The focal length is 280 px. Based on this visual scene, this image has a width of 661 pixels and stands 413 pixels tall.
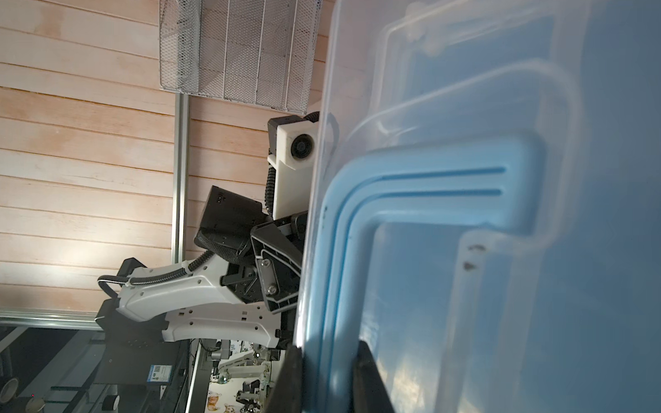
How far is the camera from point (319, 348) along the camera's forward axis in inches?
3.01

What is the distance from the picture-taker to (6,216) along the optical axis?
0.654m

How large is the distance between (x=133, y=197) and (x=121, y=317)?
0.413 metres

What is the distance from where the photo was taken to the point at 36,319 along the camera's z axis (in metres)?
0.731

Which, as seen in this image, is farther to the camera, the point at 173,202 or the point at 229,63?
the point at 173,202

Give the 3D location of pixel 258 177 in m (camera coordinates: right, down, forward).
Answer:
(-0.200, -0.075, 0.756)

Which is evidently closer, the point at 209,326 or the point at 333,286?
the point at 333,286

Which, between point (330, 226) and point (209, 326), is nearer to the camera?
point (330, 226)

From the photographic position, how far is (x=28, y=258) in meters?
0.690

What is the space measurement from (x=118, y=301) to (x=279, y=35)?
22.46 inches

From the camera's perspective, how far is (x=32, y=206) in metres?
0.661

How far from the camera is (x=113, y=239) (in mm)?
718

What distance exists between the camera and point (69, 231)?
0.693m

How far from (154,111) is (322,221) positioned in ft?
2.460

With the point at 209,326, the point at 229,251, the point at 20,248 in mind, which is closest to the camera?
the point at 229,251

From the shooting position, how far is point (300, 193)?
24.1cm

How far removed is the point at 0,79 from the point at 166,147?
14.06 inches

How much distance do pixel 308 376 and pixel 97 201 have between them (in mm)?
848

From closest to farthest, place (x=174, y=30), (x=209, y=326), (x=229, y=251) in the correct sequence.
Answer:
(x=229, y=251) → (x=209, y=326) → (x=174, y=30)

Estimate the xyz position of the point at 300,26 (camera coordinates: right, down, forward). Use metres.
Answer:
(-0.066, -0.360, 0.586)

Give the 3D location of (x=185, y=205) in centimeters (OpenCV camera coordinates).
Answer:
(-38.6, -0.3, 73.0)

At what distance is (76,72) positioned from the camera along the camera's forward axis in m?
0.605

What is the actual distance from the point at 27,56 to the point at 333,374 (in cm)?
90.7
